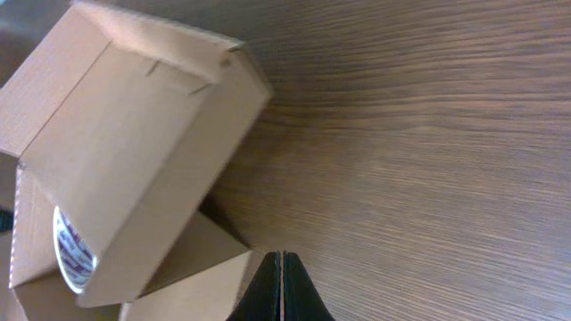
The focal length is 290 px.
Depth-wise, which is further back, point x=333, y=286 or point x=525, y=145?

point x=333, y=286

